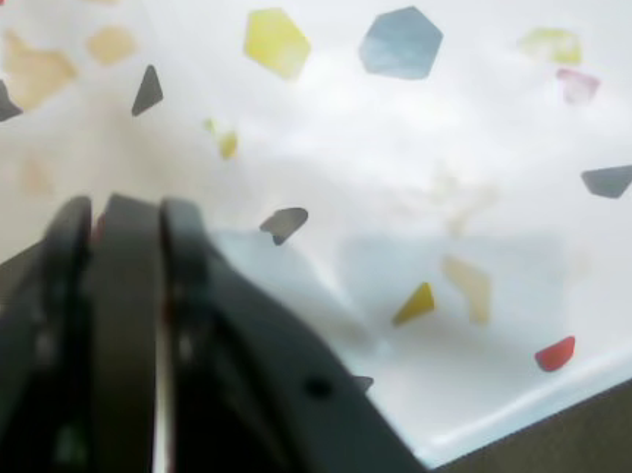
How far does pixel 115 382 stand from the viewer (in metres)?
0.085

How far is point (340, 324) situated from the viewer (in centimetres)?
17.2

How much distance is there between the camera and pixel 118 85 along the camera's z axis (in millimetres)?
159

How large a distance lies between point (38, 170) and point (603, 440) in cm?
82.1

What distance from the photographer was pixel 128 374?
0.280 ft

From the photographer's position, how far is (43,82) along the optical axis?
0.517ft

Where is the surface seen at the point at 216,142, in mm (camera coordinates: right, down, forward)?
(-21, -19, 163)

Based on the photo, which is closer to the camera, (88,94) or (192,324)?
(192,324)

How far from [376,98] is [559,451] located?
78.5 centimetres

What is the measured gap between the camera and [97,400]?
0.085m

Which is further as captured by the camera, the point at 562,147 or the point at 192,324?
the point at 562,147

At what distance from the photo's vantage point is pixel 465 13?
16.4cm

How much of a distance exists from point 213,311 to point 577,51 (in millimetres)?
104

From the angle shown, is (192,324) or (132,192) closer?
(192,324)

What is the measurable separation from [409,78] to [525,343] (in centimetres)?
5.8

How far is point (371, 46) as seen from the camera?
6.41 inches

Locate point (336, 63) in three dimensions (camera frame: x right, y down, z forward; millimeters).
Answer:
(3, -33, 163)

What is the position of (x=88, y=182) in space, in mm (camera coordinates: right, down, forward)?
(-47, -11, 162)

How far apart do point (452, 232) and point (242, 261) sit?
42 millimetres

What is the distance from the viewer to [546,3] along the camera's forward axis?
16.6 centimetres
